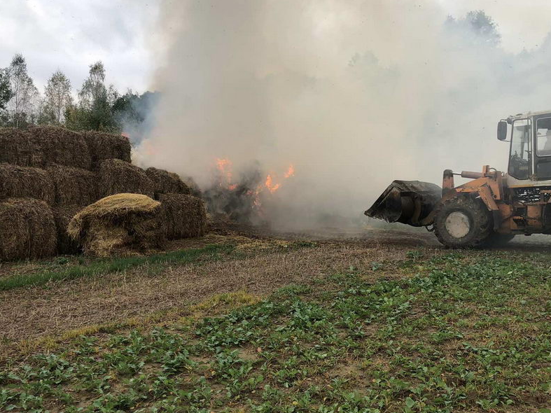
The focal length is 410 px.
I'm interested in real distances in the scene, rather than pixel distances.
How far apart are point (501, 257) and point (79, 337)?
10624 millimetres

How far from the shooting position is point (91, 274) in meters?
9.79

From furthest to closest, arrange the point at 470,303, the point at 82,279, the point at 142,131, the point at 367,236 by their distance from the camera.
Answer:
the point at 142,131 > the point at 367,236 > the point at 82,279 > the point at 470,303

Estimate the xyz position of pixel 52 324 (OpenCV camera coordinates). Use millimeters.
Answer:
(-3512, 1854, 6458)

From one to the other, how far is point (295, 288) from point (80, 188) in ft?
29.8

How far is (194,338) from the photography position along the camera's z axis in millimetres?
5838

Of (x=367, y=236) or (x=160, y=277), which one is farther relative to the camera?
(x=367, y=236)

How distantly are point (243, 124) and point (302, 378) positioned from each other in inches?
837

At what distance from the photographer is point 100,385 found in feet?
14.4

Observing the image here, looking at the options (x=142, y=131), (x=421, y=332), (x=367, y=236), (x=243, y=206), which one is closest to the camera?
(x=421, y=332)

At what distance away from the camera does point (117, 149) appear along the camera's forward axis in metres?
15.5

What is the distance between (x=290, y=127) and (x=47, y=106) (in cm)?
3909

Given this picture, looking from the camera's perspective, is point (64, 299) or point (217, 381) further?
point (64, 299)

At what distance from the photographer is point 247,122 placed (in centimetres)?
2467

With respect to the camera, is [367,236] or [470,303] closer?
[470,303]

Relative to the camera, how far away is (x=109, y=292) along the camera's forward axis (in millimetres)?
8348

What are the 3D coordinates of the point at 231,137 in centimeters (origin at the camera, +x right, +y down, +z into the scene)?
(-259, -407, 2408)

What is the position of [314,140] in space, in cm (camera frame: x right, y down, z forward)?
(232, -399, 2455)

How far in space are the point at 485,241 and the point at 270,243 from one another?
722cm

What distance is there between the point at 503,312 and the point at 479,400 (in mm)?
3077

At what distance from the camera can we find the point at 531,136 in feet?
39.6

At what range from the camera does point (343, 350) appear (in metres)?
5.28

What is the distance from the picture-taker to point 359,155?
2471 centimetres
